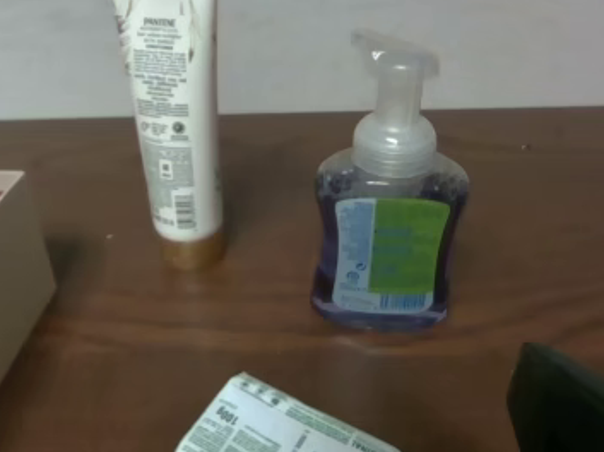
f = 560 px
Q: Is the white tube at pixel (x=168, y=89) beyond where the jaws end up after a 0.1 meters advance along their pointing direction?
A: Yes
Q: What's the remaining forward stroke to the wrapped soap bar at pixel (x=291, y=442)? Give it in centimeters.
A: Around 10.0 centimeters forward.
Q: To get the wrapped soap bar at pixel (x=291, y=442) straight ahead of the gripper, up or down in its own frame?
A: The gripper should go down.
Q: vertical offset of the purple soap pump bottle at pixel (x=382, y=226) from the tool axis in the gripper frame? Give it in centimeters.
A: You'd move 7.0 centimeters down.
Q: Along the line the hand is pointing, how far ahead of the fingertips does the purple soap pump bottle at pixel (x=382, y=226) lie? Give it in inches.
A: Something like 7.2 inches.
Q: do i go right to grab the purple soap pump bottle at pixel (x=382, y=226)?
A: Yes
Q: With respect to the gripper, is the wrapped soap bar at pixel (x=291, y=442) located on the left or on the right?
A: Right for the wrapped soap bar at pixel (x=291, y=442).
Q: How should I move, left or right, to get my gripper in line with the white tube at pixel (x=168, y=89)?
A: For the white tube at pixel (x=168, y=89), it's left.
